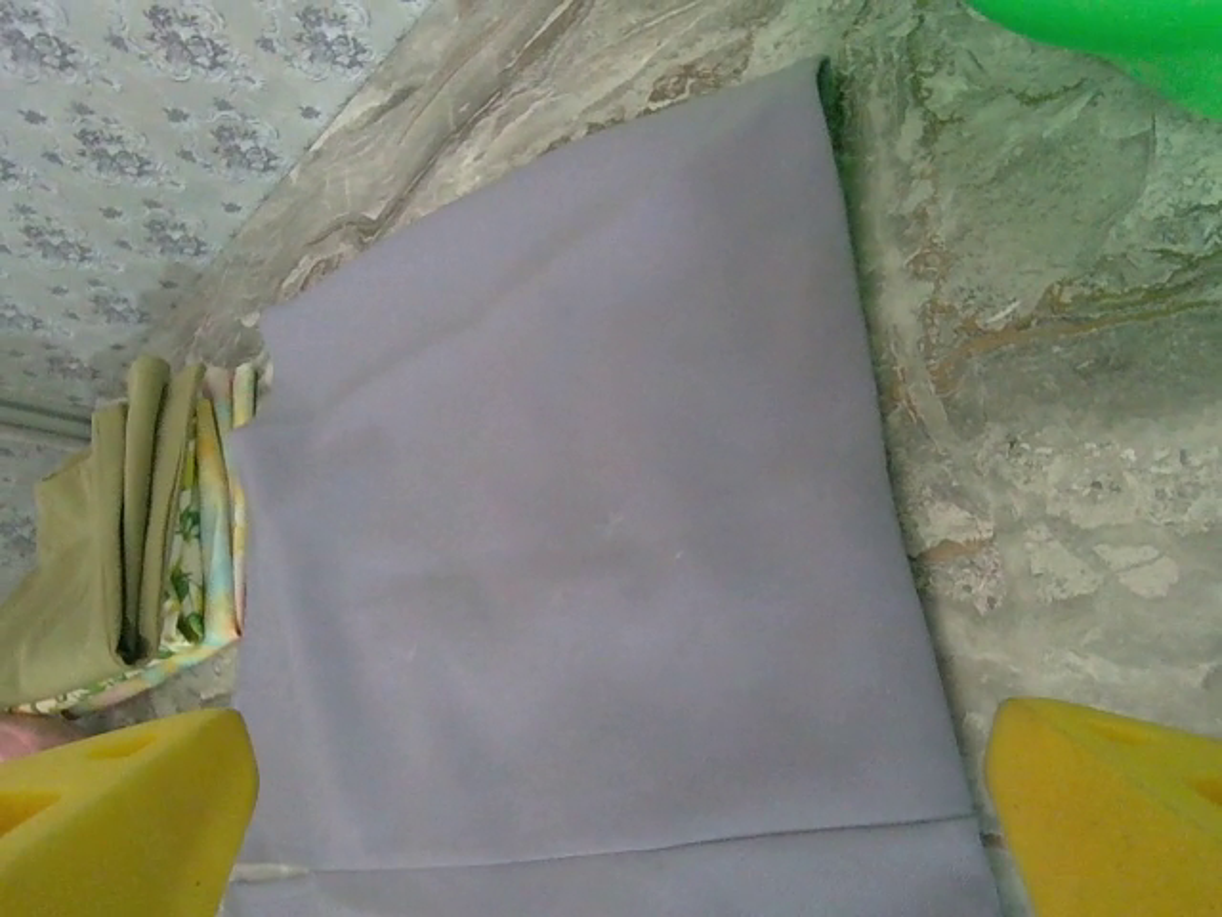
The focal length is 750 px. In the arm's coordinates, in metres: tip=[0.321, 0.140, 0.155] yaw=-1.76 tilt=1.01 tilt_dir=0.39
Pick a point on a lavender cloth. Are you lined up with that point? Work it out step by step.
Lavender cloth: at (587, 654)
Going straight down, the gripper lands at: (972, 724)
Offset right in the image ≈ -0.130 m
Offset up in the image ≈ 0.027 m
Image right, in the arm's axes = (cos(yaw), sin(yaw)) = (cos(-1.76), sin(-1.76)) = (-0.188, -0.982)
Image up, in the arm's axes = (-sin(yaw), cos(yaw)) = (0.982, -0.188)
Move = offset right * image right + offset up * image up = -0.130 * (-0.188, -0.982) + 0.027 * (0.982, -0.188) = (0.051, 0.123) m
Goal = tip + move = (0.321, 0.140) + (0.051, 0.123) = (0.372, 0.263) m
Length of the move = sqrt(0.051^2 + 0.123^2) = 0.133 m
Lined up (within 0.02 m)? 0.133 >= 0.02, so no
